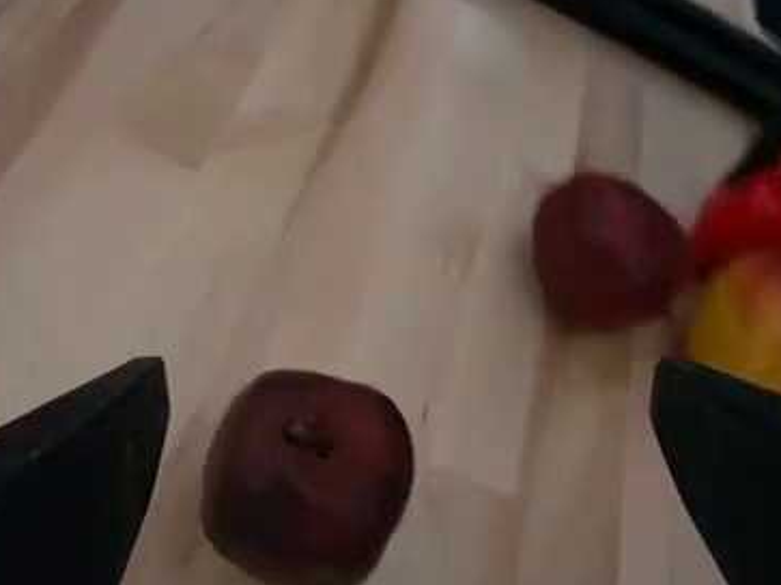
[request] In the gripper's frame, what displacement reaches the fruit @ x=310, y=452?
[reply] Left: 2.3 cm / down: 5.8 cm / forward: 6.9 cm.
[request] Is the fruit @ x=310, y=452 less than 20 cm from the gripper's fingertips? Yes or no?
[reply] Yes.
